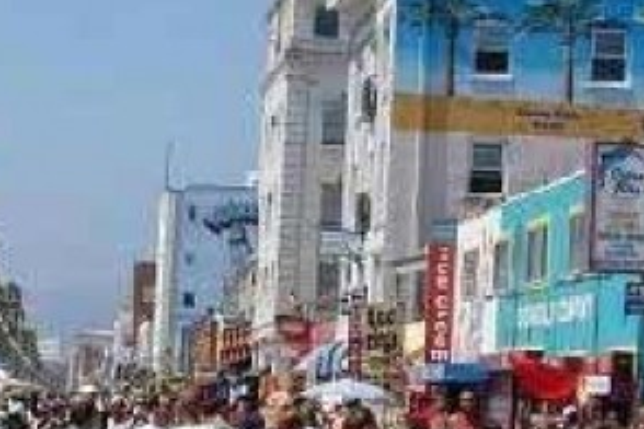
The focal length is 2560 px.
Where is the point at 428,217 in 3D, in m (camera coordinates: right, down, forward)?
(2.76, 0.08, 66.59)

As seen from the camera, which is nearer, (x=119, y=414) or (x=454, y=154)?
(x=119, y=414)

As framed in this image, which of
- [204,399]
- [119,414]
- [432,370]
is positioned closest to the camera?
[204,399]

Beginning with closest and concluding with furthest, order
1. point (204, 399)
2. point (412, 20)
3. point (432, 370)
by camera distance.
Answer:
1. point (204, 399)
2. point (432, 370)
3. point (412, 20)

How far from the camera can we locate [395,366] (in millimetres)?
59287

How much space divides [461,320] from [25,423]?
24890 millimetres

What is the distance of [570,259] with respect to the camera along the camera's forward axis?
152 ft

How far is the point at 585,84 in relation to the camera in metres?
66.0

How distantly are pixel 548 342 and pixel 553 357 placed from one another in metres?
2.01

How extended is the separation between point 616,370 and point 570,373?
331 centimetres

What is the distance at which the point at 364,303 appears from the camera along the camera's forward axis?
67.3 metres

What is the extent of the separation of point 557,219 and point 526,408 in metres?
3.99

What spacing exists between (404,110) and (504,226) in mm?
12512

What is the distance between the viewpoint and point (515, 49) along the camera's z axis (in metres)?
64.7

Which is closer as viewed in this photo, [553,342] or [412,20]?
[553,342]

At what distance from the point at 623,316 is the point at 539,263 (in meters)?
8.16

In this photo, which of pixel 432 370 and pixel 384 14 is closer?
pixel 432 370

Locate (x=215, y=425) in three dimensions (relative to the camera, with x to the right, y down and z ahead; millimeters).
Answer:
(-692, 1376, 16644)

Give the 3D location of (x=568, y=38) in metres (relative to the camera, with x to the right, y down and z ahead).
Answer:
(6.26, -4.48, 65.13)

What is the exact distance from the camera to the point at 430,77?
211ft

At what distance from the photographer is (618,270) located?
38508 mm

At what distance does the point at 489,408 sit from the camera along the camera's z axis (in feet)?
154

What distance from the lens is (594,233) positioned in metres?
38.0
